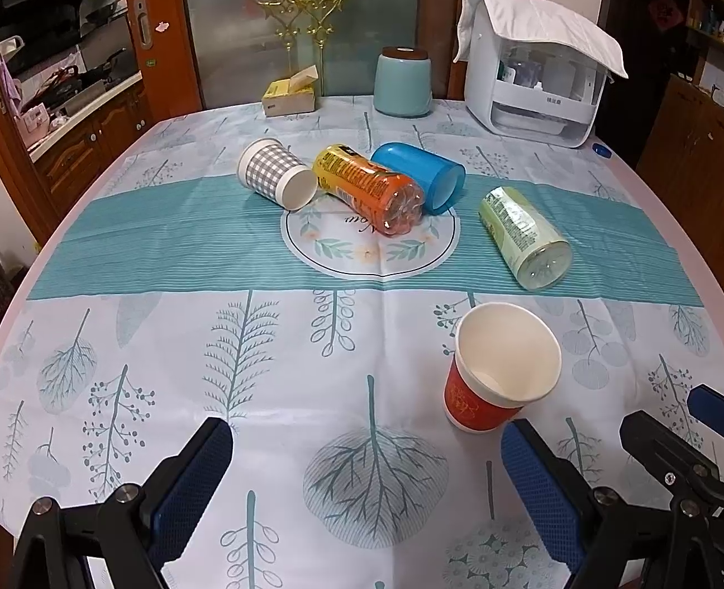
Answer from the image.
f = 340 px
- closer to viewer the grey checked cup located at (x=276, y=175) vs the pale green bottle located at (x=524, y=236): the pale green bottle
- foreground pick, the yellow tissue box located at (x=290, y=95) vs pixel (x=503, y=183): pixel (x=503, y=183)
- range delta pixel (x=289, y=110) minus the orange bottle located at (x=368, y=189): 10.6 inches
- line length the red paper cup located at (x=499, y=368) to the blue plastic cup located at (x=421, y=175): 9.6 inches
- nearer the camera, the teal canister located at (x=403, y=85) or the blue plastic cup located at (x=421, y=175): the blue plastic cup
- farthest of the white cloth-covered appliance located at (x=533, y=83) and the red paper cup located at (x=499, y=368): the white cloth-covered appliance
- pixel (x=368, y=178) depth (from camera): 13.3 inches
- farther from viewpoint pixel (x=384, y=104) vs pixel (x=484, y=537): pixel (x=384, y=104)
